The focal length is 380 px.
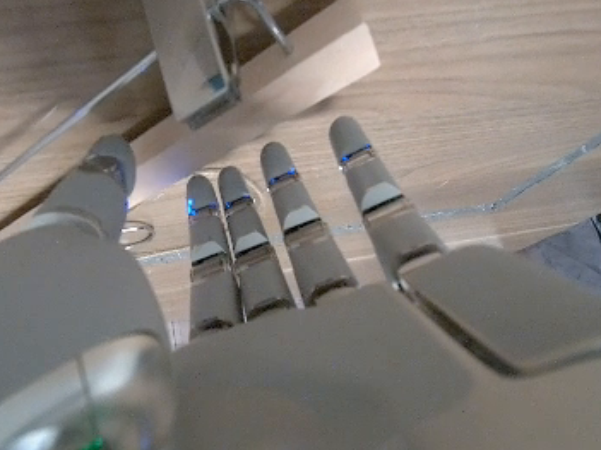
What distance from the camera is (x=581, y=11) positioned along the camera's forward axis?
0.190 meters

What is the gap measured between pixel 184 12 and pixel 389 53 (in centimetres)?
10.0

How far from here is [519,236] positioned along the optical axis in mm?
580

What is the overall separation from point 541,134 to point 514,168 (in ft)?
0.153

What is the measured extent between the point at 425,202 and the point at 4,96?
1.044 feet

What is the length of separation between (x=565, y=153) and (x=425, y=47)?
0.218m

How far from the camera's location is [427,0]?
0.153 meters

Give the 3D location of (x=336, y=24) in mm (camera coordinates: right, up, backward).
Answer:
(10, 59, -130)

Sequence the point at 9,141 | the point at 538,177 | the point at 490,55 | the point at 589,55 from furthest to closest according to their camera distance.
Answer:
the point at 538,177
the point at 589,55
the point at 490,55
the point at 9,141

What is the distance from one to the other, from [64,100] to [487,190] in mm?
342

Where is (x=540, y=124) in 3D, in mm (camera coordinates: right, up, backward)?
(139, 57, -280)

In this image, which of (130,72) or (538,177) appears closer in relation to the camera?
(130,72)

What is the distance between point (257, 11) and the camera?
0.392 ft

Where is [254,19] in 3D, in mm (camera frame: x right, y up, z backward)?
(-16, 64, -129)

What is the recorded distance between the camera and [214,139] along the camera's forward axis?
148 mm

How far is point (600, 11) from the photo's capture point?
19.4cm

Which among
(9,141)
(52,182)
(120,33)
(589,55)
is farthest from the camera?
(589,55)

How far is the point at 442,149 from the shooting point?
27.2 centimetres

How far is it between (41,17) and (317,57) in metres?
0.087

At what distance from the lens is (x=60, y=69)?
0.116 metres

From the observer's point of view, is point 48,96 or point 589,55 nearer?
point 48,96

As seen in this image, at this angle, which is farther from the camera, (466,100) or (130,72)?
(466,100)

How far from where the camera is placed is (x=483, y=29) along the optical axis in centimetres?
17.9
